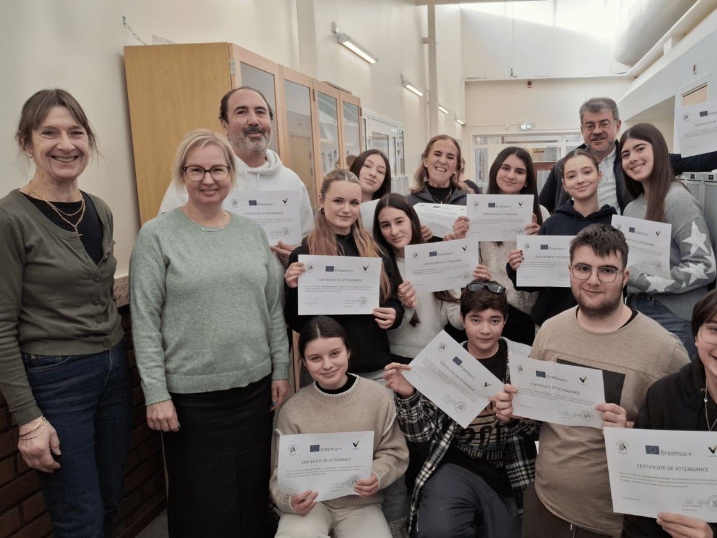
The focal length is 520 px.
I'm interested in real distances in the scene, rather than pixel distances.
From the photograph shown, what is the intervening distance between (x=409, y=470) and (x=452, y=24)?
13.2m

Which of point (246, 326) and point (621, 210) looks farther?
point (621, 210)

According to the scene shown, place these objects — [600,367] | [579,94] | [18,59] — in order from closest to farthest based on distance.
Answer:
1. [600,367]
2. [18,59]
3. [579,94]

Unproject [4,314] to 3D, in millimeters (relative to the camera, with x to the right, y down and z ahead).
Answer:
(-1041, 133, 1535)

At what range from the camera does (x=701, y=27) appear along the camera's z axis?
269 inches

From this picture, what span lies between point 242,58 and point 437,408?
2037 millimetres

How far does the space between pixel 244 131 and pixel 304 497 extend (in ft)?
5.46

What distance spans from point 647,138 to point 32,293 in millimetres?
2436

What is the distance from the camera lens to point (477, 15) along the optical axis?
48.6 ft

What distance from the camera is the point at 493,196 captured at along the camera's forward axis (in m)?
2.59

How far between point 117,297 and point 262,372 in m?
0.92

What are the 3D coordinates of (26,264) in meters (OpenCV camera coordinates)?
(-1.01, -0.01, 1.58)

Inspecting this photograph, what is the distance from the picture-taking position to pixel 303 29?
15.7 feet

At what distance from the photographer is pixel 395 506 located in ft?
7.32

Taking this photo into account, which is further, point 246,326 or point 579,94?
point 579,94

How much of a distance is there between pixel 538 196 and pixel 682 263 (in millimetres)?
982

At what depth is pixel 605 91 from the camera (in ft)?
47.1

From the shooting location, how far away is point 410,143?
940cm

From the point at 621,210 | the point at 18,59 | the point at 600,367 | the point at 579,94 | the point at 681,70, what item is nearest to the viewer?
the point at 600,367

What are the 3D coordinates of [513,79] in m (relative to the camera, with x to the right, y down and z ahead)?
(4.38, -5.35, 14.75)

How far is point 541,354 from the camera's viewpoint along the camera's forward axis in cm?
188

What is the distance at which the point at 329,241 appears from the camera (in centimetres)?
234
